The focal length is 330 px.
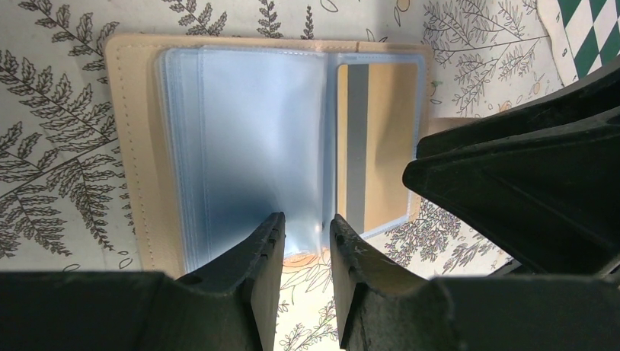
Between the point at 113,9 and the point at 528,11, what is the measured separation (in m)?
0.254

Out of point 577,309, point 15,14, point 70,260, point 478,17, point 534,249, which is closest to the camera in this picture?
point 577,309

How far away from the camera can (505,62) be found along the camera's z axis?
0.747 feet

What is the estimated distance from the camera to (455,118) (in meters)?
0.206

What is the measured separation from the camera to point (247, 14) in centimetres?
12.5

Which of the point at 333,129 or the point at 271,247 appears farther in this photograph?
the point at 333,129

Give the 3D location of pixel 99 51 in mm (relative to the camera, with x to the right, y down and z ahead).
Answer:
(-67, -39, 103)

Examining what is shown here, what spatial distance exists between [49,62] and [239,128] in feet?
0.201

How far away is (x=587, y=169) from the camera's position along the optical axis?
4.58 inches

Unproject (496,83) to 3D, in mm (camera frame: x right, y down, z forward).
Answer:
(131, -65, 229)

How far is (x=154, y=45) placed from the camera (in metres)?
0.109

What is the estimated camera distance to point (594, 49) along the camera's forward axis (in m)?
0.297

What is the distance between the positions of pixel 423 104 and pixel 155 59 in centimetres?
14.1

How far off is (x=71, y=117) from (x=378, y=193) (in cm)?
14.0

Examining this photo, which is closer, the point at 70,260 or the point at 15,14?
the point at 15,14

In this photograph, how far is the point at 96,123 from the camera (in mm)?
107

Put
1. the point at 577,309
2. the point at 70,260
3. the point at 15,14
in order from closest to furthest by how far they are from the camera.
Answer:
1. the point at 577,309
2. the point at 15,14
3. the point at 70,260

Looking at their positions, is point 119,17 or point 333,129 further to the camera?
point 333,129

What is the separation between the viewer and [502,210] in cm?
13.7

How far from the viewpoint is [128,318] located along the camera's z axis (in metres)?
0.032

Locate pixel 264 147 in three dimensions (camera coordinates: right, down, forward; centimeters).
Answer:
(-1.9, -1.2, 13.6)

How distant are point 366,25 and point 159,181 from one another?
0.381 ft

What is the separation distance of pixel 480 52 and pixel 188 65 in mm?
184
